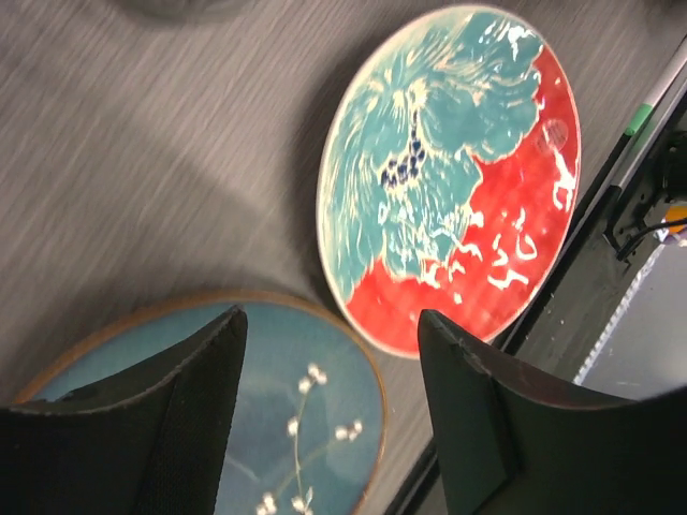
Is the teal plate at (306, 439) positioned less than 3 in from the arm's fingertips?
no
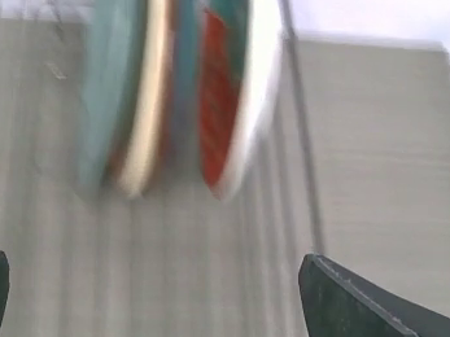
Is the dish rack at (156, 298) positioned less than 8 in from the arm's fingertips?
no
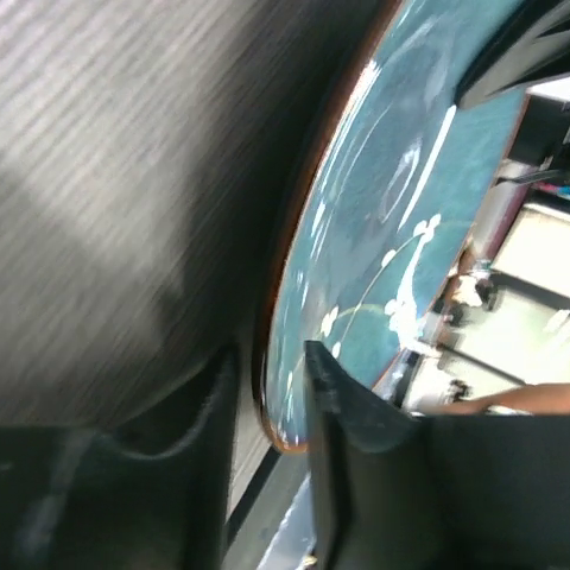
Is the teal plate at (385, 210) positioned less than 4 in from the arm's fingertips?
yes
